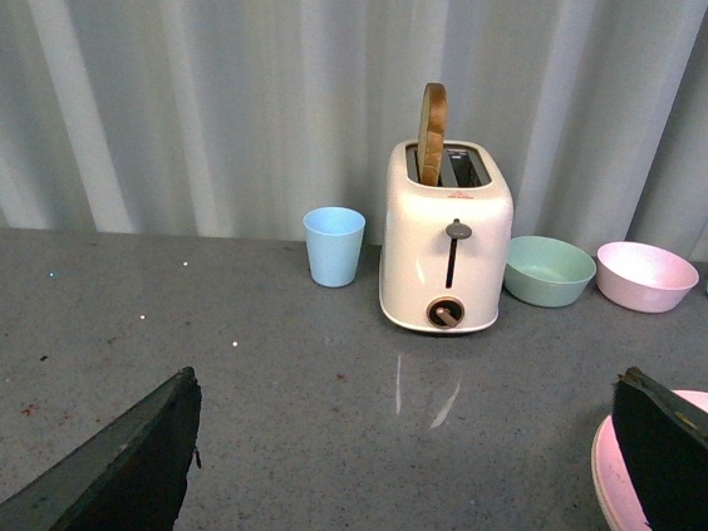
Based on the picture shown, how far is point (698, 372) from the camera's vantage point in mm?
527

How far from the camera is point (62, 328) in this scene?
0.572m

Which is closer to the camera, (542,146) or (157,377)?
(157,377)

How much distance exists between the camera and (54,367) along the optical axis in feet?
1.688

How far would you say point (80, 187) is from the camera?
2.533 ft

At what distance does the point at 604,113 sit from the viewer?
0.658 m

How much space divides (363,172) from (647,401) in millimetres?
679

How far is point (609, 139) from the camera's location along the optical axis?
0.662 m

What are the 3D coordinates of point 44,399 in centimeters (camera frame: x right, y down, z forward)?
(-29.5, 12.8, 47.4)

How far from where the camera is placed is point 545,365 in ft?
1.746

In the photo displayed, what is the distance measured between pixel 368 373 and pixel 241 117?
408mm

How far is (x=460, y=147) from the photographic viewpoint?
669 millimetres

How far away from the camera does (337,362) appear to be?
1.742 feet

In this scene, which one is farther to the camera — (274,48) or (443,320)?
(274,48)

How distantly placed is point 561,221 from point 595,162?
0.103 metres

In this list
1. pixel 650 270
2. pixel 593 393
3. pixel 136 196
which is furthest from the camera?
pixel 136 196

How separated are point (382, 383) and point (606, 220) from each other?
0.432 m

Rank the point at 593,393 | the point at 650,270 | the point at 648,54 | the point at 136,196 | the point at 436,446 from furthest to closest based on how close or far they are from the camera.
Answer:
1. the point at 136,196
2. the point at 650,270
3. the point at 648,54
4. the point at 593,393
5. the point at 436,446

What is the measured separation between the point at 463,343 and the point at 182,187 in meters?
0.484

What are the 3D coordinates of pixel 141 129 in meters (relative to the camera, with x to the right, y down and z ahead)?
(-0.306, -0.195, 0.728)

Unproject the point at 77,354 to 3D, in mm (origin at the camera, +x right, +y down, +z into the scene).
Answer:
(-295, 95, 531)

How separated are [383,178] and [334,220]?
0.105 m

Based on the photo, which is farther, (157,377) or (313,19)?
(313,19)
